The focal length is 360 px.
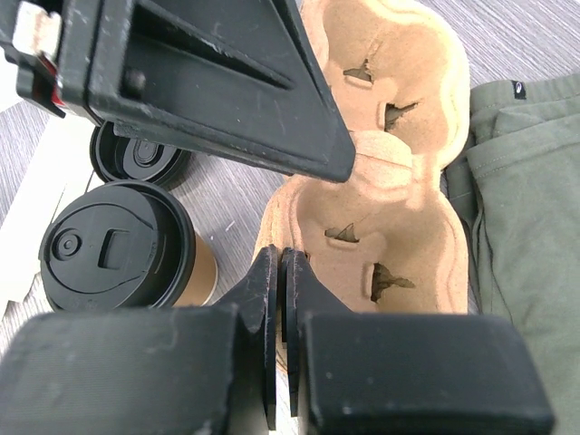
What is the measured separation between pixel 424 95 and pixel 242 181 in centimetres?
16.0

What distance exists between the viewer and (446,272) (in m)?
0.17

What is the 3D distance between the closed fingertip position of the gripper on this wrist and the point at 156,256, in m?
0.07

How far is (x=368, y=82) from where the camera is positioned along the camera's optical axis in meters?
0.23

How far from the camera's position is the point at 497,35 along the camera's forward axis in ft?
1.02

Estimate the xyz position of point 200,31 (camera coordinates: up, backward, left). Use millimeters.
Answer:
(45, -85, 22)

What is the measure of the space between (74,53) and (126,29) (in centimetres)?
1.1

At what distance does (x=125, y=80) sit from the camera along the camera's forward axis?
0.262 ft

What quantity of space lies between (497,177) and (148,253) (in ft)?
0.71

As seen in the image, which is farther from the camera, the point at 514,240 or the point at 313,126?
the point at 514,240

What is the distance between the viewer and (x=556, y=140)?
230mm

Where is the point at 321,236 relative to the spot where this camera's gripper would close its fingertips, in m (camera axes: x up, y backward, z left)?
(0.007, -0.044, -0.019)

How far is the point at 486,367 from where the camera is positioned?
3.2 cm

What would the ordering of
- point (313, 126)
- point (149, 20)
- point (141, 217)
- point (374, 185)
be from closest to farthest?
point (149, 20), point (313, 126), point (374, 185), point (141, 217)

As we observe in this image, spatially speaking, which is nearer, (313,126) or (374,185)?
(313,126)

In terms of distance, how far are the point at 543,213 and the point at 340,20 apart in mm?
177

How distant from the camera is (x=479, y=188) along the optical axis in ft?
0.76

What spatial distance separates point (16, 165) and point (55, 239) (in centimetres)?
20.9

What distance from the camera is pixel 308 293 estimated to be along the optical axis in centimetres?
9.7

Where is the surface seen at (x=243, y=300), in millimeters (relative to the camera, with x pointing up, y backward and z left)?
(-21, -91, 12)

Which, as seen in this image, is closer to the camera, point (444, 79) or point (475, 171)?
point (444, 79)

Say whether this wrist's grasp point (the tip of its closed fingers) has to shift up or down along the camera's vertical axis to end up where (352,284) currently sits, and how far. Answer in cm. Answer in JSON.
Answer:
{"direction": "down", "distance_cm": 2.1}

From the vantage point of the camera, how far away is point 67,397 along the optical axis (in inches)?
1.19

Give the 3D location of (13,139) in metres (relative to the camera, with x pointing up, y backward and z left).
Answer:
(0.078, -0.350, 0.278)

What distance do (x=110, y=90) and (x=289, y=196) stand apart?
0.09 meters

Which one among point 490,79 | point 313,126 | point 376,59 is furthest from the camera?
point 490,79

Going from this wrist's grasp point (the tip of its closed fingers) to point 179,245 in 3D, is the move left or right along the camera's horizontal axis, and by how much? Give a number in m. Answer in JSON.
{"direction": "left", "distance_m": 0.058}
